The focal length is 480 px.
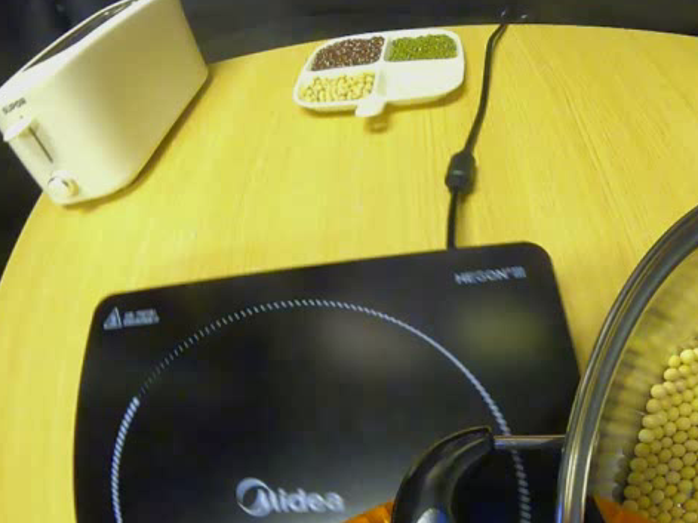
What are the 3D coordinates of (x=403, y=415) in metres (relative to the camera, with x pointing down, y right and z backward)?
(0.071, 0.020, -0.183)

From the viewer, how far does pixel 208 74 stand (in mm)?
516

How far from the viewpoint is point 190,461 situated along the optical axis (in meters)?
0.193

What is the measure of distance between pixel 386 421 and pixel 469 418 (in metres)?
0.034

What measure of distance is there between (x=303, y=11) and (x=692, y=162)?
47.5 cm

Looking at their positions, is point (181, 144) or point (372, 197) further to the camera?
point (181, 144)

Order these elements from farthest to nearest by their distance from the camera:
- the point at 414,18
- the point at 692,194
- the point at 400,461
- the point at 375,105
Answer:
the point at 414,18 → the point at 375,105 → the point at 692,194 → the point at 400,461

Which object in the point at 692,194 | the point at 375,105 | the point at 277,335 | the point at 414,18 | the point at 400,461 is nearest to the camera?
the point at 400,461

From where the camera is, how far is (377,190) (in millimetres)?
338

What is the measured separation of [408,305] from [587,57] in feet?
1.299

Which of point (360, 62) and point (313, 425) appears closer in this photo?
point (313, 425)

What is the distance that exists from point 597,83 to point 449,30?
196 mm

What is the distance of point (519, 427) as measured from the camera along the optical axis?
16.9cm

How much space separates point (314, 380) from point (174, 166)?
0.314 metres

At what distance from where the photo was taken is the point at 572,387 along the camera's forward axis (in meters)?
0.175

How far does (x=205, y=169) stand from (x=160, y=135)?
9.2 centimetres

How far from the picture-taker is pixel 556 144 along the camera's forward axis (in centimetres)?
33.2

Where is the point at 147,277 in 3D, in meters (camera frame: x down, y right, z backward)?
(0.010, -0.159, -0.345)

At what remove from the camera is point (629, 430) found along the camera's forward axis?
0.147 meters

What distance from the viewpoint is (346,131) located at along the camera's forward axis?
39.2 cm

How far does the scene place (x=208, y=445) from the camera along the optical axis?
0.640 feet

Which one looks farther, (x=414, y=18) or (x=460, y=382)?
(x=414, y=18)

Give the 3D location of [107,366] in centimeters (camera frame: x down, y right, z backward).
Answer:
(5.9, -13.9, -23.5)
